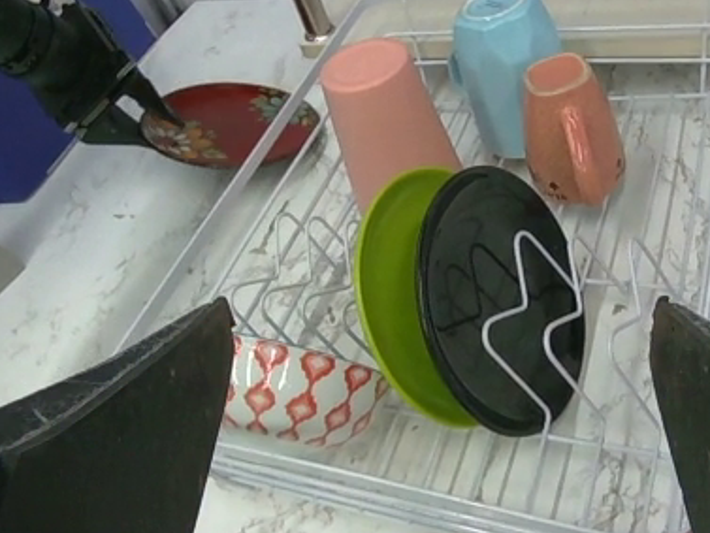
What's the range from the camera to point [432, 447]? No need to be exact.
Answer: 0.45 meters.
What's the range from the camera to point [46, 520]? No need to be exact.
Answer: 0.09 meters.
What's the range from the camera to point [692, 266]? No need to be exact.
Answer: 0.46 meters.
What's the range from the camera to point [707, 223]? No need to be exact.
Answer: 0.48 meters.
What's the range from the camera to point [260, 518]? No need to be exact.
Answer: 0.46 meters.
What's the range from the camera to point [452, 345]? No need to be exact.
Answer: 0.37 meters.
